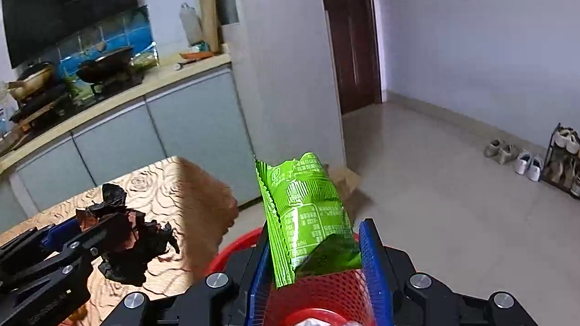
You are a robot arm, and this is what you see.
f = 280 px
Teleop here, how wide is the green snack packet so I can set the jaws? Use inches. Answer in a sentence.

That'd be about 1.2 in.

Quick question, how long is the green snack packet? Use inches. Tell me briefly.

About 1.9 in, I think.

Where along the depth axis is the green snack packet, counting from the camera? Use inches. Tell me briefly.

About 3.9 in from the camera.

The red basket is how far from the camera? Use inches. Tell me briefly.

Maybe 15.2 in.

